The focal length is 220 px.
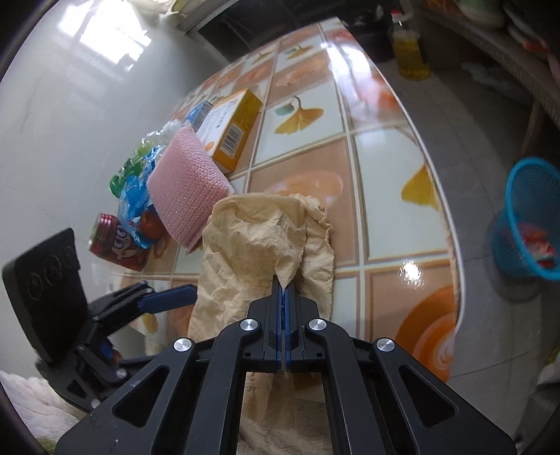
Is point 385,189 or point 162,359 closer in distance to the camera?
point 162,359

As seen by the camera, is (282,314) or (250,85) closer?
(282,314)

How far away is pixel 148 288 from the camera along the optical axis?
154 millimetres

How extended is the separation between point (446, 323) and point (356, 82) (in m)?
0.20

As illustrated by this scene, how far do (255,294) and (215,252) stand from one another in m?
0.04

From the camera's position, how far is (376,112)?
131 millimetres

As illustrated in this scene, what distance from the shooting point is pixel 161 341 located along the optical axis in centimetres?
17.1

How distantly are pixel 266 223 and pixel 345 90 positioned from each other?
0.14m

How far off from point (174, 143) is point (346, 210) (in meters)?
0.17

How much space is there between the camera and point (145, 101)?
1.684ft

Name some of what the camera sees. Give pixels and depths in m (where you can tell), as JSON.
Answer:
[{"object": "oil bottle", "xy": [410, 49]}, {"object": "yellow carton", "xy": [231, 126], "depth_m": 0.194}, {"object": "green plastic bottle", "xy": [130, 168], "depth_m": 0.346}, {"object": "red can", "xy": [116, 245], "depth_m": 0.213}, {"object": "crumpled beige paper towel", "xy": [259, 245], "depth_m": 0.107}, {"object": "blue mesh trash basket", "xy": [529, 217]}]

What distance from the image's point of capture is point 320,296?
10.2 centimetres

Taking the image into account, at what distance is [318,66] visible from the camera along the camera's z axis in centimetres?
20.2

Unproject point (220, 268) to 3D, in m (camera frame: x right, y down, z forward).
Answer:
(-0.039, 0.023, 0.125)

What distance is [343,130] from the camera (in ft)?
0.46

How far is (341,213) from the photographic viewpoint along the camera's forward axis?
11.8cm

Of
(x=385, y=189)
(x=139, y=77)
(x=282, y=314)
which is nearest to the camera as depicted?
(x=282, y=314)

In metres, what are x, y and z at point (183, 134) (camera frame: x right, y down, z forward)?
(-0.097, -0.092, 0.176)
